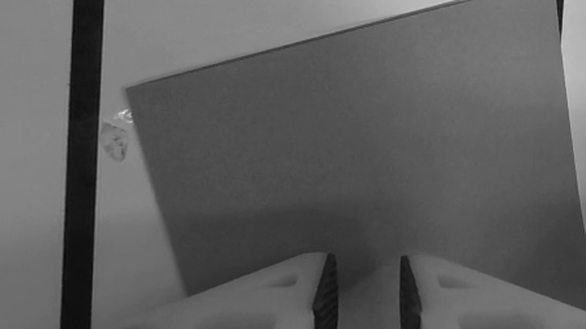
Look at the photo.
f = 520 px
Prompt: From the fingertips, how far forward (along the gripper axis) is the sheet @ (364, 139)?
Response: 1.5 centimetres along the approach axis.

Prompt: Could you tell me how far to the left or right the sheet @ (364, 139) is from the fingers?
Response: It comes to 0.1 centimetres left.

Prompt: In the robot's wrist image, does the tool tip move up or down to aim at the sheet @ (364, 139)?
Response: Shift up, then it points at the sheet @ (364, 139).

